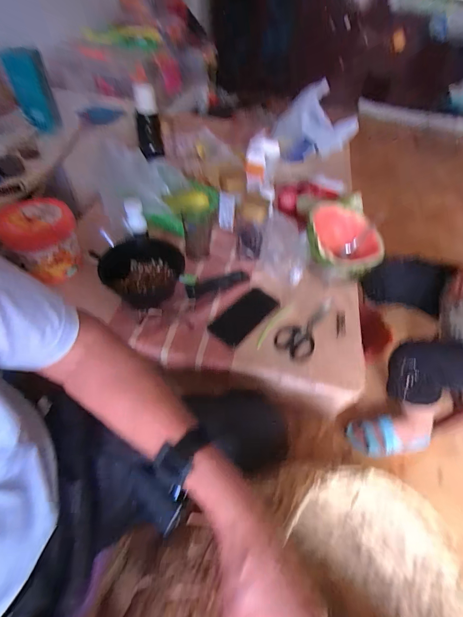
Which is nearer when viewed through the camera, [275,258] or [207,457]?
[207,457]

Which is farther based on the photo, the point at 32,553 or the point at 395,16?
the point at 395,16

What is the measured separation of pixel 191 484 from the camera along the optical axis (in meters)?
0.288

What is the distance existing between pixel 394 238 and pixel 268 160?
141.1cm

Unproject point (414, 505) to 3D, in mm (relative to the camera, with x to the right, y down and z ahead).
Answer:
(292, 313, 486)

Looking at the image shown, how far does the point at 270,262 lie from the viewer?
699 mm

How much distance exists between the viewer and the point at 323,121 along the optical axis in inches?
45.78

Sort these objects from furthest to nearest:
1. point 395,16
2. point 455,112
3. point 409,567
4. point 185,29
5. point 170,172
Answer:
point 455,112 → point 395,16 → point 185,29 → point 170,172 → point 409,567

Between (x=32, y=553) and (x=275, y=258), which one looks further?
(x=275, y=258)

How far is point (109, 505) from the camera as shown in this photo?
389mm

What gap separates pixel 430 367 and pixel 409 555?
1.144 feet

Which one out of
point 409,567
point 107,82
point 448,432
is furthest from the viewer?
point 107,82

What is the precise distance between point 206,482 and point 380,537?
1.654ft

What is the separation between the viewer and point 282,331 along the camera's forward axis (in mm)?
616

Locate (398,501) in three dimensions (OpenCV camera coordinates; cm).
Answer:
(27.2, 31.4, 49.7)

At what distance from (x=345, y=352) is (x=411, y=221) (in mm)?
1626

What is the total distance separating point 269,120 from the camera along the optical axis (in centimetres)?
180.0

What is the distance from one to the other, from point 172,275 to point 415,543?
669mm

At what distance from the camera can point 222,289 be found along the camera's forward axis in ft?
2.200

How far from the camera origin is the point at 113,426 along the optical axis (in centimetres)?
33.1

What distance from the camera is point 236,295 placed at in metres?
0.671

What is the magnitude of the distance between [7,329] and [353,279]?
628mm

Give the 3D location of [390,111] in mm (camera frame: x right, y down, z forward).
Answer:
(1196, -1487, 2304)
